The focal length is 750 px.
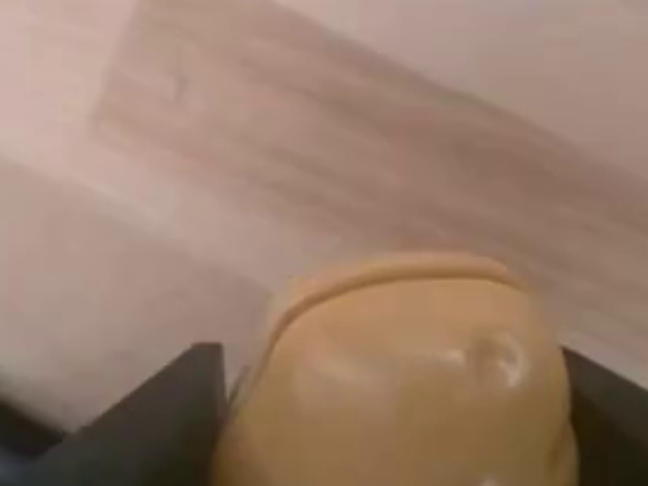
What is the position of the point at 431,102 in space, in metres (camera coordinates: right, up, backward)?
(0.019, 0.024, -0.130)

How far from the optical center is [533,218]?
13.0 cm

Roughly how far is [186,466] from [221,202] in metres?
0.076

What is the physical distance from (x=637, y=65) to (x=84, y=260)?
0.108 m

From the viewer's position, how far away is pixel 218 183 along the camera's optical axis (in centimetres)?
14.1

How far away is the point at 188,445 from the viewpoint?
0.073 meters

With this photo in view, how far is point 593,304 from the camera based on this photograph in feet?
0.430

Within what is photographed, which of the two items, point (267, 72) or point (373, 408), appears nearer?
point (373, 408)

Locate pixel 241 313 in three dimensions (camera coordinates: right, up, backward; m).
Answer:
(-0.016, -0.014, -0.145)

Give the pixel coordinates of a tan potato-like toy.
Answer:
(389,445)

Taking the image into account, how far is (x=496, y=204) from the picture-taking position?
0.131m

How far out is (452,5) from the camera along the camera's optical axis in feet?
0.415

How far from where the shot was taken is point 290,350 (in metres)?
0.083

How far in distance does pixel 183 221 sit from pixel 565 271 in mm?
71

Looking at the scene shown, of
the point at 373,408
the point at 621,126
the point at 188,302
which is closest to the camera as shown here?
the point at 373,408

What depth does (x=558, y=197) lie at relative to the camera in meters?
0.129

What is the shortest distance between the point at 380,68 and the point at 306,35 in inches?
0.57

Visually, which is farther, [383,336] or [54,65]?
[54,65]
